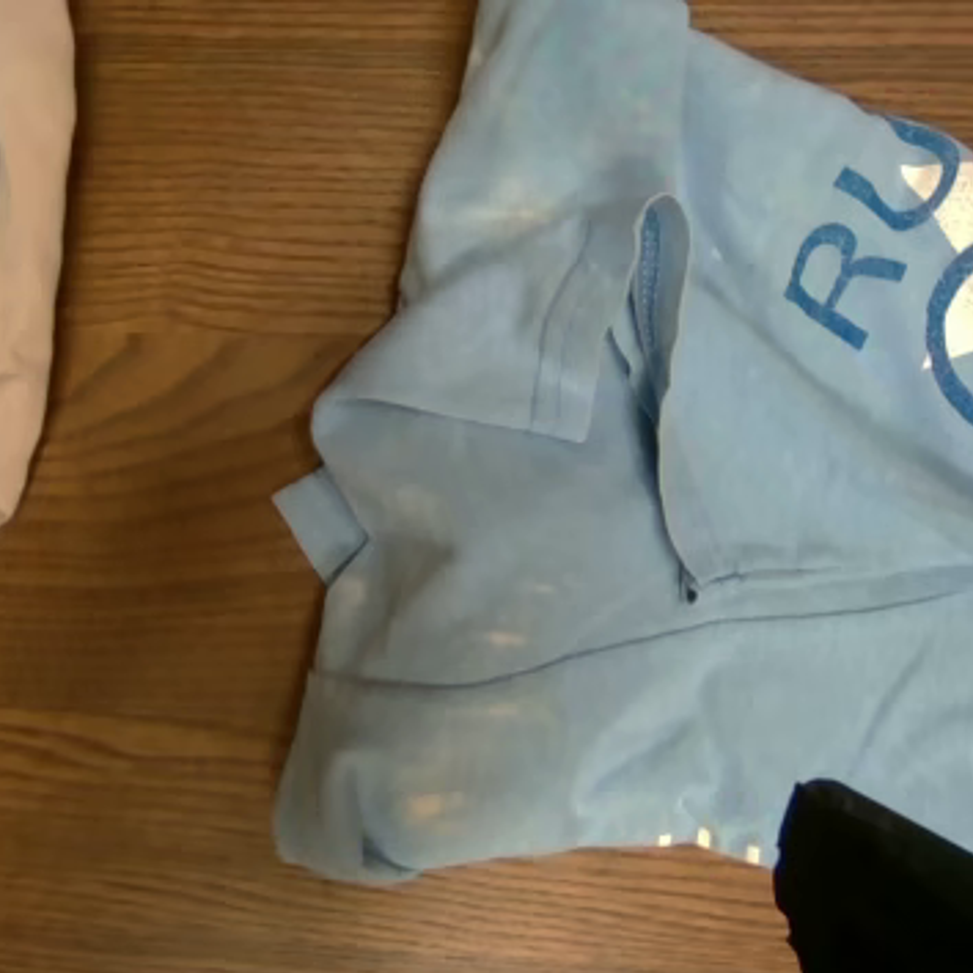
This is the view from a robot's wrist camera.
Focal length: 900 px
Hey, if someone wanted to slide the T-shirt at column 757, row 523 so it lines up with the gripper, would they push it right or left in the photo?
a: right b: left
b
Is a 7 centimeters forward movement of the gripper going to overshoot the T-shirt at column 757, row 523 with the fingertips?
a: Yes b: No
b
